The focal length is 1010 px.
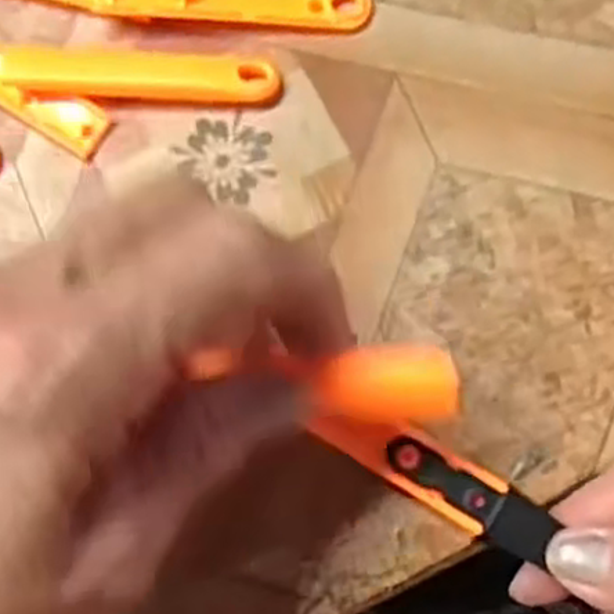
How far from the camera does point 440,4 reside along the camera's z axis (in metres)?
0.290

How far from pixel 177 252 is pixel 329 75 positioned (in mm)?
120

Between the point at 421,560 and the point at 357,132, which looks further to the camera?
the point at 357,132

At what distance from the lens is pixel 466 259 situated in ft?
0.898

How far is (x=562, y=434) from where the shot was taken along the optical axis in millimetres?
262

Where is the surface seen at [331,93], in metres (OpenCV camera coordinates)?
(0.007, -0.059, 0.286)

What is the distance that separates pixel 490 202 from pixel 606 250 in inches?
1.31

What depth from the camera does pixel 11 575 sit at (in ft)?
0.549

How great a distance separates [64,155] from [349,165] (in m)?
0.080

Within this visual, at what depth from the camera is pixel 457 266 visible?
0.273 metres

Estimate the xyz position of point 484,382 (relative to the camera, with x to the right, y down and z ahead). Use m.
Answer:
(0.047, 0.020, 0.266)

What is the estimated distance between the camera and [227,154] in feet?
0.929

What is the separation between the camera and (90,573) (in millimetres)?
178

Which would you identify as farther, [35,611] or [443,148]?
[443,148]

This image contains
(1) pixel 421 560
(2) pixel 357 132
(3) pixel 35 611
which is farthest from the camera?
(2) pixel 357 132

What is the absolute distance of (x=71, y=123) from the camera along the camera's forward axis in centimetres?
28.6

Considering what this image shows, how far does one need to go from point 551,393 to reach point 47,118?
0.157 m

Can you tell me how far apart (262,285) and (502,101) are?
0.408ft

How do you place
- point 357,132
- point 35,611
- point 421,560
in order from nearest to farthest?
point 35,611, point 421,560, point 357,132

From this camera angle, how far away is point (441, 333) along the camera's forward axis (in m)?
0.269

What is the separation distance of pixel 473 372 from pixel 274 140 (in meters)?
0.084

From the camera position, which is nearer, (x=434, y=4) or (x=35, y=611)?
(x=35, y=611)

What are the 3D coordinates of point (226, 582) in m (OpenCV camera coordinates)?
(-0.021, 0.073, 0.263)
